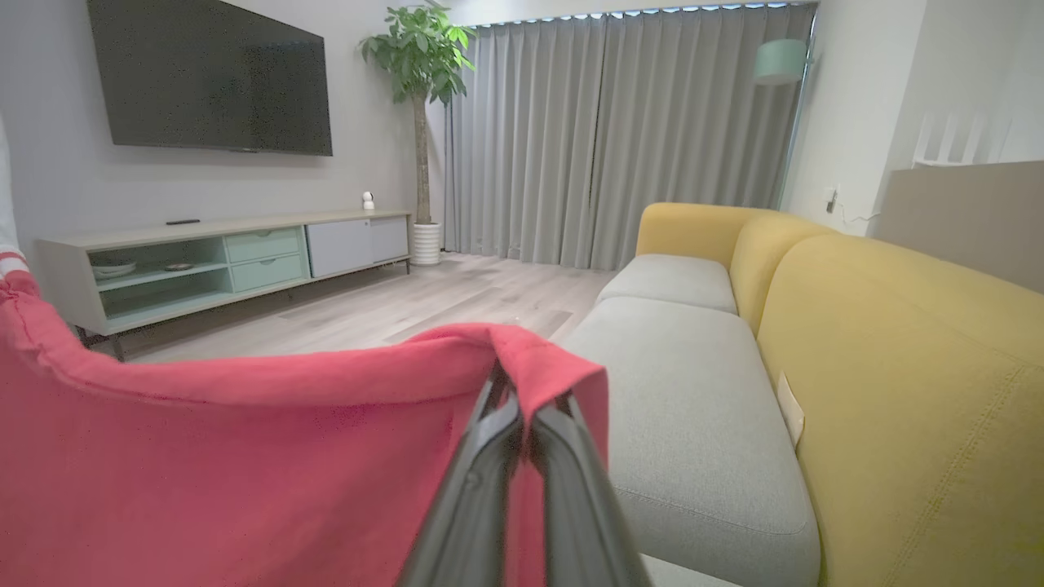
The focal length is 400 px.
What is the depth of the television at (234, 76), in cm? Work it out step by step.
Physical size ≈ 119.0 cm
Edges: (98, 70), (326, 80)
Size in the image = √((326 − 98)² + (80 − 70)²) = 228 px
Depth = focal length × physical size / size in the image = 400 × 119.0 / 228 = 208.8 cm
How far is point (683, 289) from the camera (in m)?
1.748
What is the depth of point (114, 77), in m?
1.585
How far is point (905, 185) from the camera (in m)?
1.218
